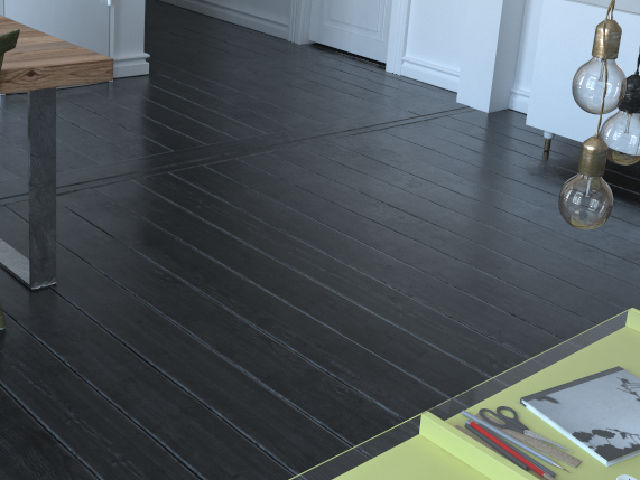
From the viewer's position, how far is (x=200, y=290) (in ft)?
9.96

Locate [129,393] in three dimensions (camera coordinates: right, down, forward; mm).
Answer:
(-470, 375, 2501)

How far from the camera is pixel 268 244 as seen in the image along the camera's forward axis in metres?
3.39

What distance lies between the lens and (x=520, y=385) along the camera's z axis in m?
8.87

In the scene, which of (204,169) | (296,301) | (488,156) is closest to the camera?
(296,301)

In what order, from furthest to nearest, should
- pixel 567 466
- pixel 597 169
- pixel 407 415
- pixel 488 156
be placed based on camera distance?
pixel 567 466 → pixel 488 156 → pixel 407 415 → pixel 597 169

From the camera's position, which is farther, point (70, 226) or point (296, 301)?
point (70, 226)

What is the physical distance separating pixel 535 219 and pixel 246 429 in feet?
5.92

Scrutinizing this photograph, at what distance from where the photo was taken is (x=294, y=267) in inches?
127

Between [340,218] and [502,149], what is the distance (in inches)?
50.9

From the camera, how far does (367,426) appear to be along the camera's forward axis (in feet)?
7.99

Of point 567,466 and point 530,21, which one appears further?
point 567,466

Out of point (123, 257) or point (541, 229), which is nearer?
point (123, 257)

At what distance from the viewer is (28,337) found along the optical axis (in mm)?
2708

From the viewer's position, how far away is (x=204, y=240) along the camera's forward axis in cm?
339

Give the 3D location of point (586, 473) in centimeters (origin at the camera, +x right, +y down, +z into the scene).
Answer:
(248, 216, 941)

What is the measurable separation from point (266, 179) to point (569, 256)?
1.24 m

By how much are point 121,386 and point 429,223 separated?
1.53 metres

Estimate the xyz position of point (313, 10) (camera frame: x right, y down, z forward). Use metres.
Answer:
(-0.05, -1.51, 6.40)

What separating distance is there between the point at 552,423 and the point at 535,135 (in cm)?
490

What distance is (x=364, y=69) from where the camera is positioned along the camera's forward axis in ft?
19.4

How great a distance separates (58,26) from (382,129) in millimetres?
1694

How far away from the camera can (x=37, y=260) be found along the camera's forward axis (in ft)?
9.62
